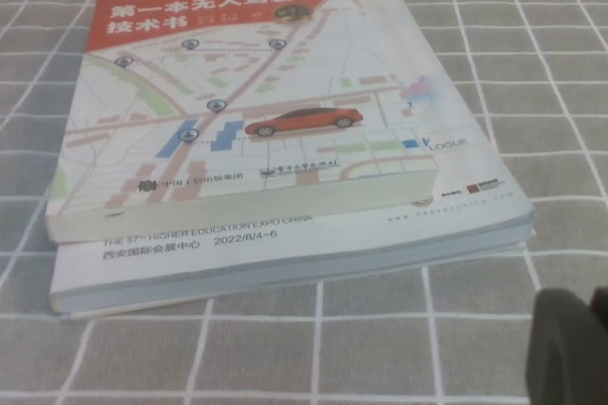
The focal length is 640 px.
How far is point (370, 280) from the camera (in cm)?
29.2
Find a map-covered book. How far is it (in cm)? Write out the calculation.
Position in the image: (248, 98)
Endpoints: (69, 117), (424, 77)
Apparent size = √((424 - 69)² + (117 - 77)²) = 357 px
Real size ≈ 19.8 cm
Depth = focal length × real size / apparent size = 640 × 19.8 / 357 = 35.5 cm
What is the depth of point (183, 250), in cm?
28.3
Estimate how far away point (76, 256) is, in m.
0.280
